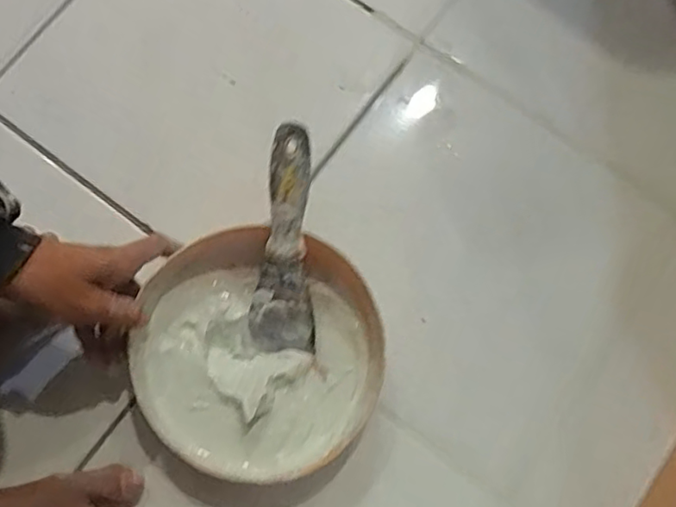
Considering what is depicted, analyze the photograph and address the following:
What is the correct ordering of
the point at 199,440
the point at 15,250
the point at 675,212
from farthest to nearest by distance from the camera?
the point at 675,212, the point at 199,440, the point at 15,250

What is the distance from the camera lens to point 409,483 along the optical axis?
1.688 feet

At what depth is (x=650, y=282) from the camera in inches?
21.90

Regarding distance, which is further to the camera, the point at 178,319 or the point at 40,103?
the point at 40,103

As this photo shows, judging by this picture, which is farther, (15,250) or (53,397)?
(53,397)

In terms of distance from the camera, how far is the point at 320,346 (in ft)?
1.721

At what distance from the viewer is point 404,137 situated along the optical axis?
584mm

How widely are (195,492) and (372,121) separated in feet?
1.201

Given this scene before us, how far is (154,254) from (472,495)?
329 millimetres

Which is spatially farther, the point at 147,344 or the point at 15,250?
the point at 147,344

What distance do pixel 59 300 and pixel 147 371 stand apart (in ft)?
0.345

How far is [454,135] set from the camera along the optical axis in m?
0.586

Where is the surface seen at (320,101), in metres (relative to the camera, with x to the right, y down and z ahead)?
(-0.017, -0.145, 0.595)

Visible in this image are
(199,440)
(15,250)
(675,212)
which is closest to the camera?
(15,250)

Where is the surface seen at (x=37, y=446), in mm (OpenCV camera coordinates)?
(-255, 163, 512)

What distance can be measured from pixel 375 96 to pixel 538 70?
0.523 feet

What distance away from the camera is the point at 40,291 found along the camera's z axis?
0.422 m

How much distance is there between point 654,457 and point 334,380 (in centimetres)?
27.2

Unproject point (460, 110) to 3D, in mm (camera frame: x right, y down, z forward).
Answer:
(115, -134, 591)

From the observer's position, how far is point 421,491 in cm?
51.3

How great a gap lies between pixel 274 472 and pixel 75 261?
222mm

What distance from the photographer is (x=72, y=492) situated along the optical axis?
47.5cm

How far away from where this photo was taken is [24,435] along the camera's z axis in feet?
1.678
